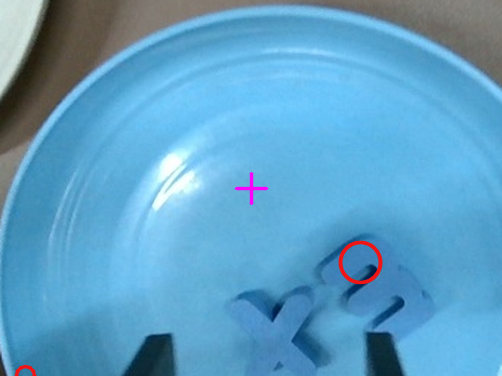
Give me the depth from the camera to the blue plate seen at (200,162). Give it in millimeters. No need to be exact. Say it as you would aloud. One hundred ninety-seven millimetres
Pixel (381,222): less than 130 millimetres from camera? No
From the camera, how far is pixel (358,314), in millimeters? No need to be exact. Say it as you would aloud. One hundred ninety-one millimetres
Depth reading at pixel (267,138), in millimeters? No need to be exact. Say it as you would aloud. One hundred ninety-one millimetres
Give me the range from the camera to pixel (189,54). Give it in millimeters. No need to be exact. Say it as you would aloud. One hundred eighty millimetres
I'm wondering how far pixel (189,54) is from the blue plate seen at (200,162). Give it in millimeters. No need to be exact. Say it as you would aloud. Thirty-seven millimetres
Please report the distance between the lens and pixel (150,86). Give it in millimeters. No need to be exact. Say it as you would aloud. One hundred eighty-six millimetres
